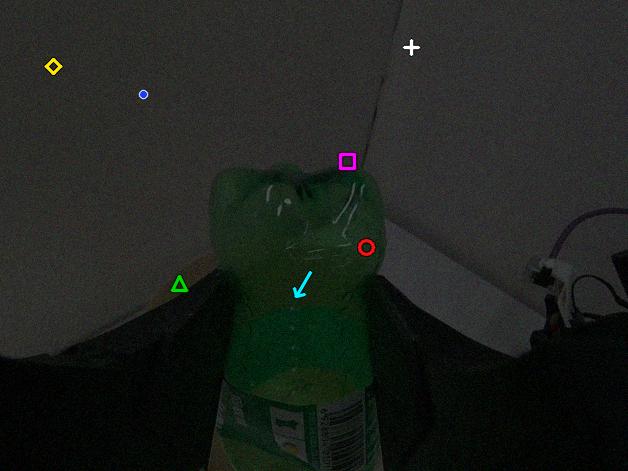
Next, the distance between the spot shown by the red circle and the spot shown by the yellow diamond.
35.7 cm
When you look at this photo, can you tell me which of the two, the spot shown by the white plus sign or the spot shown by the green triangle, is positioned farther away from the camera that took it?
the spot shown by the white plus sign
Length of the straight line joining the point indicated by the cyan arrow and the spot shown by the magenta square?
72.1 cm
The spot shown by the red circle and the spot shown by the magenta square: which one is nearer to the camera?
the spot shown by the red circle
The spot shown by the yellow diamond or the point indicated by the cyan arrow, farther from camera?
the spot shown by the yellow diamond
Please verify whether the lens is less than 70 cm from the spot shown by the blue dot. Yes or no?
yes
